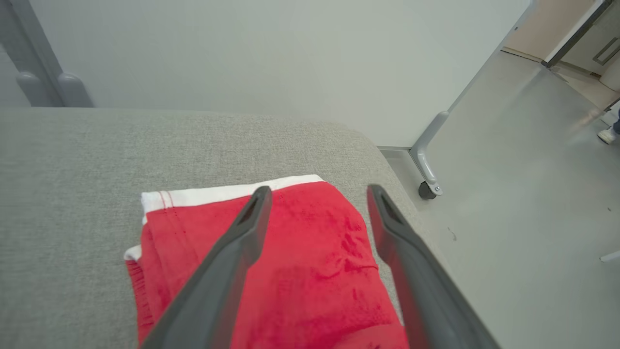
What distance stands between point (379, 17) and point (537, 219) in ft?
3.388

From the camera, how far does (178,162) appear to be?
0.227 metres

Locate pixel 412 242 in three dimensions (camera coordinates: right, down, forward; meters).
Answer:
(0.033, 0.022, 0.075)

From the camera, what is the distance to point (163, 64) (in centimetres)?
47.1

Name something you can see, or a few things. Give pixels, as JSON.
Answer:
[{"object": "shoe", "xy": [608, 135]}, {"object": "small castor", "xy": [426, 190]}, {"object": "pale floor", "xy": [523, 194]}]

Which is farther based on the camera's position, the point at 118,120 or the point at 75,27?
the point at 75,27

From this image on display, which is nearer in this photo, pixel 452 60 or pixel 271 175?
pixel 271 175

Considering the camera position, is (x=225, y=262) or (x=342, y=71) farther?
(x=342, y=71)

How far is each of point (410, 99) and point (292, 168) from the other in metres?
0.590

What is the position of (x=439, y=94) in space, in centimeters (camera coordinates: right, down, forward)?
(39.5, -23.8, 71.7)

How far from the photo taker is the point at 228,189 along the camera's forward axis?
0.187 metres

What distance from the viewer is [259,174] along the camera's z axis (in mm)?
244

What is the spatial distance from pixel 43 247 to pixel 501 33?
905 mm

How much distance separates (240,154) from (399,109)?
0.620 metres

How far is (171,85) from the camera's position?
0.508 meters

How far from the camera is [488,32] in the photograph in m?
0.588

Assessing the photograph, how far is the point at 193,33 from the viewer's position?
17.49 inches

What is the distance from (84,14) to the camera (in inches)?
14.80
